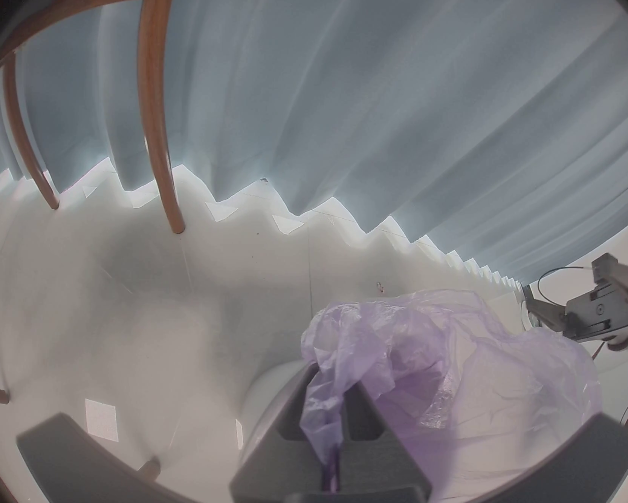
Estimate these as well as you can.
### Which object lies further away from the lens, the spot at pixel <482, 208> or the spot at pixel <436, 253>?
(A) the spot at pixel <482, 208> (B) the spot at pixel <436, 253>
B

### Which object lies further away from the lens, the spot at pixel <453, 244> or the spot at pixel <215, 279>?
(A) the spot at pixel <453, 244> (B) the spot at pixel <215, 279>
A

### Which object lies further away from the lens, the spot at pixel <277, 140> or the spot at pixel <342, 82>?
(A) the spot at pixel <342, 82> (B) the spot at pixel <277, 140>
B

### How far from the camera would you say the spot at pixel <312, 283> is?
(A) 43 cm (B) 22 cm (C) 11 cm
A

